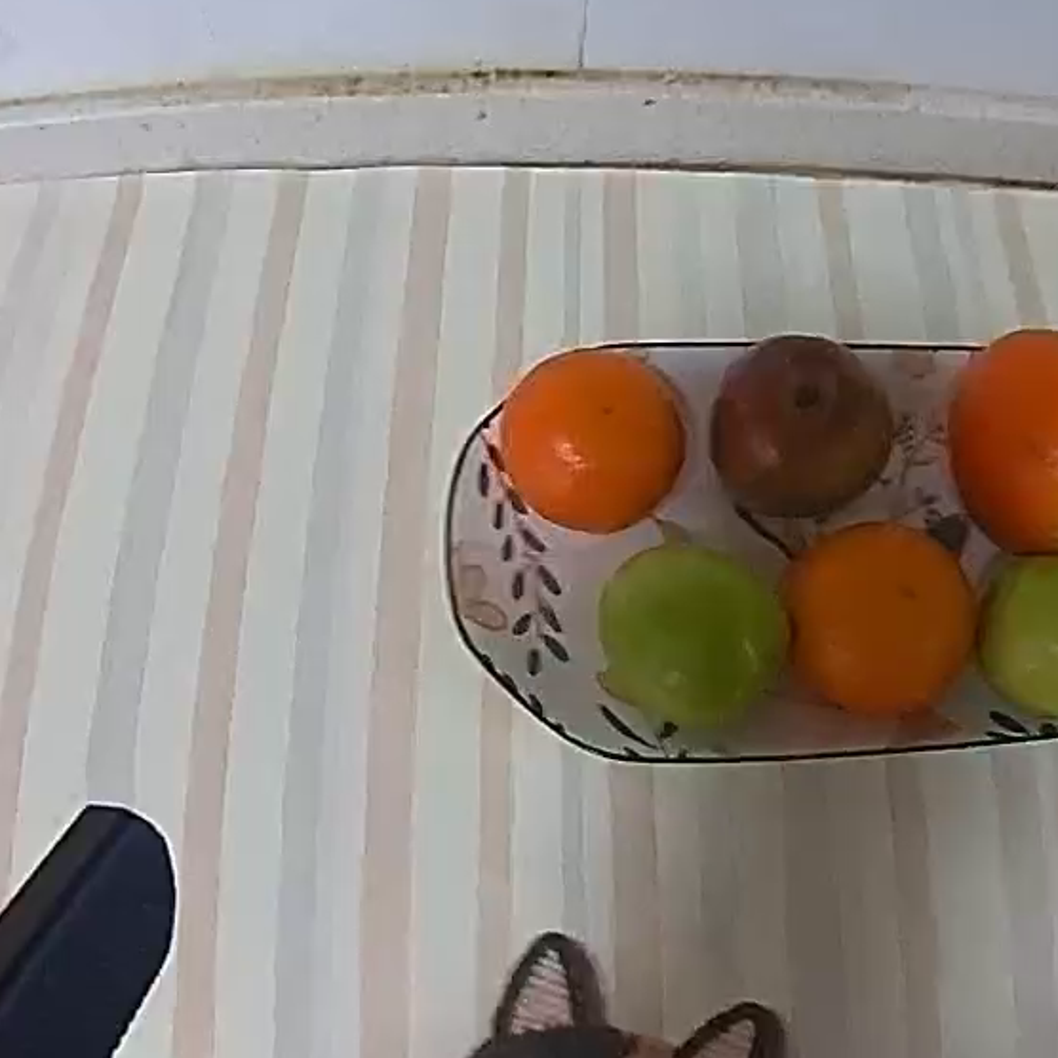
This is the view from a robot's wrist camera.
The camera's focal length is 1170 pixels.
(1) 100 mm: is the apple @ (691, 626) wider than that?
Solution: no
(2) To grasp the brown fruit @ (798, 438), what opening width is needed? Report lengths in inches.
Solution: approximately 2.4 in
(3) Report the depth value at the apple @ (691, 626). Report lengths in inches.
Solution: approximately 13.9 in
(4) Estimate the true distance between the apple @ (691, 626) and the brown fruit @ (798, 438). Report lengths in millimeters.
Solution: approximately 75 mm
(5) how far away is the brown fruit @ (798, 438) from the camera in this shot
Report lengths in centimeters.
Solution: approximately 38.3 cm
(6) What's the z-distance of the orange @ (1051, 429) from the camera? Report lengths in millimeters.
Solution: approximately 372 mm
